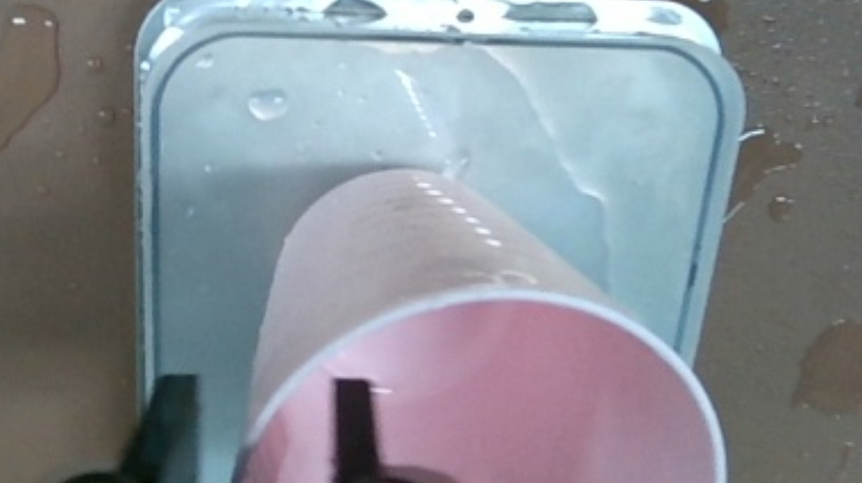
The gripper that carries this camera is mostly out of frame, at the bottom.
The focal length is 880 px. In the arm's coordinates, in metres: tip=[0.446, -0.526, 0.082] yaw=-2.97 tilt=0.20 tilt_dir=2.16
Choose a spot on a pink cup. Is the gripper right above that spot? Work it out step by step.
Pink cup: at (520, 386)
Where the gripper would land: (262, 462)
Error right in the picture: about 0.062 m
Error up in the picture: about -0.014 m, ignoring height (the point only appears above the landing spot because of the viewpoint)
Picture right, in the arm's axes = (cos(yaw), sin(yaw)) = (cos(-2.97), sin(-2.97)) = (-0.985, -0.171)
Picture up, in the arm's axes = (-sin(yaw), cos(yaw)) = (0.171, -0.985)
Move = error right * picture right + error up * picture up = 0.062 * (-0.985, -0.171) + (-0.014) * (0.171, -0.985) = (-0.063, 0.003) m
Goal = tip + move = (0.446, -0.526) + (-0.063, 0.003) = (0.383, -0.523) m
Distance to move = sqrt((-0.063)^2 + 0.003^2) = 0.063 m
Lined up (within 0.02 m)? 0.063 >= 0.02, so no
